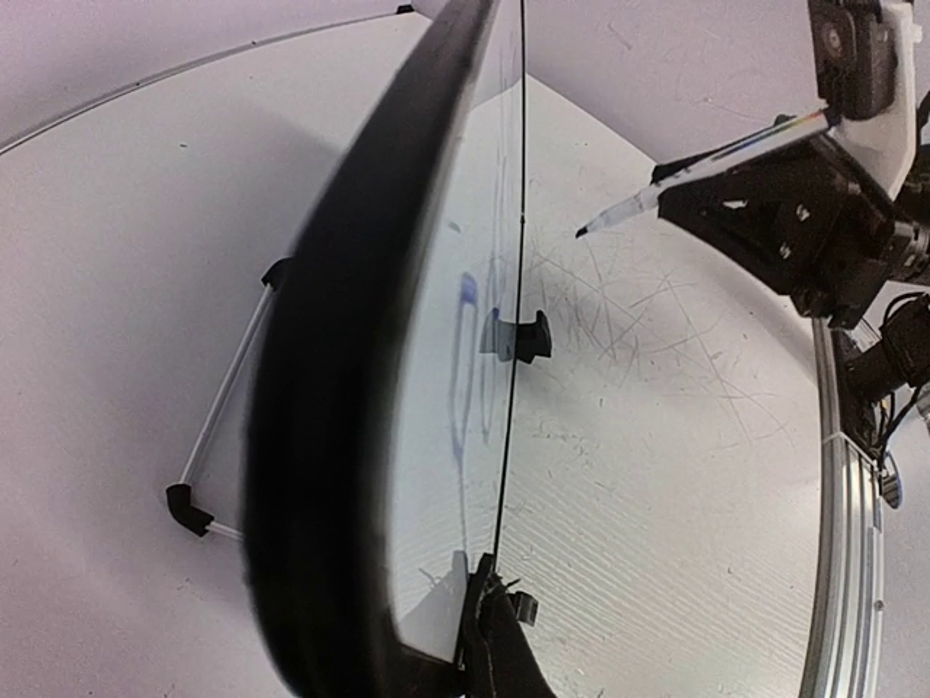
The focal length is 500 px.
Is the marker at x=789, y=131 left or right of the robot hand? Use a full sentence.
Relative to the end effector, the marker at x=789, y=131 falls on the right.

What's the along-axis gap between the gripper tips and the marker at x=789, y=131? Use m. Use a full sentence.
Counting only the direction the gripper points, the marker at x=789, y=131 is ahead of the jaw tips by 0.125 m.

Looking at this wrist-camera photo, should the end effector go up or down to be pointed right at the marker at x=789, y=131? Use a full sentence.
To aim directly at the marker at x=789, y=131, the end effector must shift, in its own camera frame, up.

